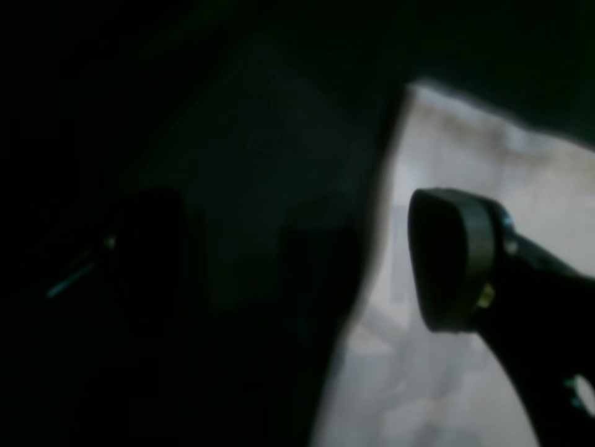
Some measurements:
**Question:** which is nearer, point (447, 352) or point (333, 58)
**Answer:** point (333, 58)

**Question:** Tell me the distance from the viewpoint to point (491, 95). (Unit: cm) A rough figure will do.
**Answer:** 16

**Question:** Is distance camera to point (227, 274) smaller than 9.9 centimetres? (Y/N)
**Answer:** N

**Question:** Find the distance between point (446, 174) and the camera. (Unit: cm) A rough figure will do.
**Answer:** 16

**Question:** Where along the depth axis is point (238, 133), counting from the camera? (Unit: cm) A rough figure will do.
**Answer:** 15

